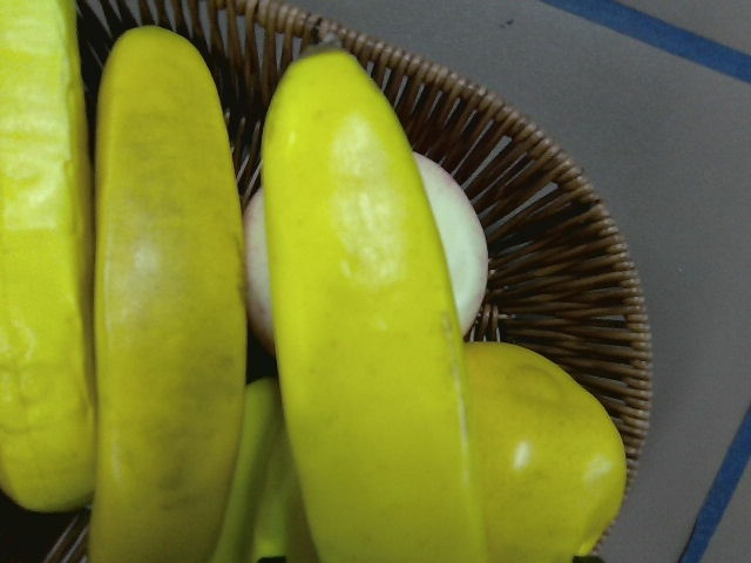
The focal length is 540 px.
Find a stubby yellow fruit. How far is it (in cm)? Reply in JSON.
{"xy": [369, 334], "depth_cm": 10.9}
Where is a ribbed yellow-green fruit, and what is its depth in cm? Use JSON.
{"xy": [170, 280], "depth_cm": 14.1}
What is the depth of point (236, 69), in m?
0.196
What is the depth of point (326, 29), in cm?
17.2
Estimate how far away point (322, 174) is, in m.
0.109
